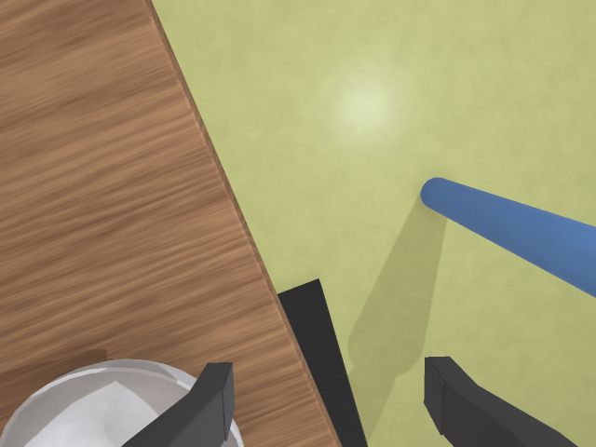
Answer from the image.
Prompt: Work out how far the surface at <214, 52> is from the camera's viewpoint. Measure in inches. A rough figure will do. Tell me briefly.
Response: About 41 inches from the camera.

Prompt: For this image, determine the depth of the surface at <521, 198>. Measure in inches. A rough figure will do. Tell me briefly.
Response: That's 46 inches.

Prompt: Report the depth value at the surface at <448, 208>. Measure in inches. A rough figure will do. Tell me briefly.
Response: About 38 inches from the camera.

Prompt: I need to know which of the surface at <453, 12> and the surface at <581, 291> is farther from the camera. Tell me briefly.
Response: The surface at <581, 291> is further.

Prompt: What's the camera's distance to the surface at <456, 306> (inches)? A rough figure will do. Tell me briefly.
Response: Roughly 49 inches from the viewpoint.

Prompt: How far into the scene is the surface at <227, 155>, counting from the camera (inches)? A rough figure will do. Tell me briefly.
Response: About 44 inches.

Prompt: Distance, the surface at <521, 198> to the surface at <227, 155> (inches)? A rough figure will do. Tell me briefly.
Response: Straight line: 33 inches.

